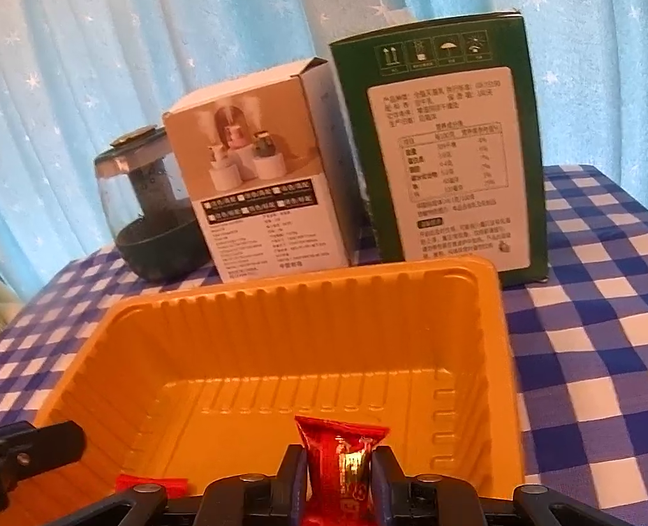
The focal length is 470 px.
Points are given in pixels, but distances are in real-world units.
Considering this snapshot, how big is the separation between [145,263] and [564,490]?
1.503 ft

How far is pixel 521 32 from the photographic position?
0.263m

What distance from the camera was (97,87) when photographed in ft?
2.573

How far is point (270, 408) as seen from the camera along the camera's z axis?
29.8 centimetres

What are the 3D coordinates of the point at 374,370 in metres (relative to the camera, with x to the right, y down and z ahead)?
(0.032, 0.068, 0.299)

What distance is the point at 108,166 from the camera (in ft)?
1.580

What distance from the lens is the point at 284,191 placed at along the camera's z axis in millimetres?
418

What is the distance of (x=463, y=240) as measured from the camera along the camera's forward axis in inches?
13.13

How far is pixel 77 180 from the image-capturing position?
3.014ft

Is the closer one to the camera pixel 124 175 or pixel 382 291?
pixel 382 291

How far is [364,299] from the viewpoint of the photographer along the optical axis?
0.283 meters

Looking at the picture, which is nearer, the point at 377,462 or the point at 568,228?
the point at 377,462

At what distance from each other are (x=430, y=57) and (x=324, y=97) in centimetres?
14.8

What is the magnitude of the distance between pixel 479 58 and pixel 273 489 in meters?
0.277

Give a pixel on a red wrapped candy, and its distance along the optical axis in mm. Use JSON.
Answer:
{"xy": [340, 470], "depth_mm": 125}

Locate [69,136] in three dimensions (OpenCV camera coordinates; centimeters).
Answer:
(-51.8, -27.9, 86.2)

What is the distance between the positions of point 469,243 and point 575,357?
11.2 centimetres

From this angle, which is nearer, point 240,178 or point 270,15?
point 240,178
